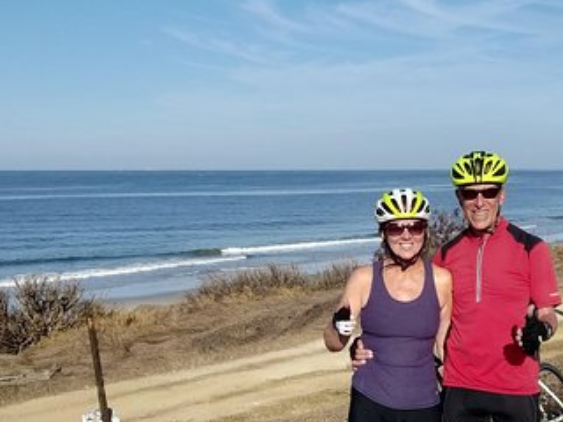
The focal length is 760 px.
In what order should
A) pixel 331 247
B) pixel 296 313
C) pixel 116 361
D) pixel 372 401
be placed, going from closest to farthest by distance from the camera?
1. pixel 372 401
2. pixel 116 361
3. pixel 296 313
4. pixel 331 247

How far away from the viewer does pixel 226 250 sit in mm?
38771

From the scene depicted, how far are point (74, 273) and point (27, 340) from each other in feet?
62.0

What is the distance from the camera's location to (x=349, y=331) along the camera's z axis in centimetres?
302

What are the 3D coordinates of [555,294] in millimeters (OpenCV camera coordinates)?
(1213, 371, 3245)

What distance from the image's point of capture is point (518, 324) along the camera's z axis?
331 cm

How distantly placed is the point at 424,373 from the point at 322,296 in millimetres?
11678

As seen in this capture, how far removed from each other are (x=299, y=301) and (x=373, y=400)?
37.7ft

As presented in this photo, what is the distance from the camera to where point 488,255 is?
3.34m

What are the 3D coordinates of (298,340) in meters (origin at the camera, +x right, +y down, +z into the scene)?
(0.28, 2.07, 12.04)

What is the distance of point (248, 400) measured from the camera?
341 inches

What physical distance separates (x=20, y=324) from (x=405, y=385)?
1136cm

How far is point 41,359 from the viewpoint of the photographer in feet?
37.4

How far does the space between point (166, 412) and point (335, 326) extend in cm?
585

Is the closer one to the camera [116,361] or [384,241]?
[384,241]

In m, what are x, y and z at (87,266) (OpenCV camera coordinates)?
(-8.43, 2.47, 34.27)

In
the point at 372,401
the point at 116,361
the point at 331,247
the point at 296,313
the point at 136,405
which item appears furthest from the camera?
the point at 331,247

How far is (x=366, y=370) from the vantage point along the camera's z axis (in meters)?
3.24

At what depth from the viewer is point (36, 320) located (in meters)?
13.5

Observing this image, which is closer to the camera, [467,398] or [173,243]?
[467,398]

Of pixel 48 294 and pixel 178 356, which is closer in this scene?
pixel 178 356

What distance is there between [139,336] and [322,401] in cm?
516

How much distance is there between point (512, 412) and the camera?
323 cm
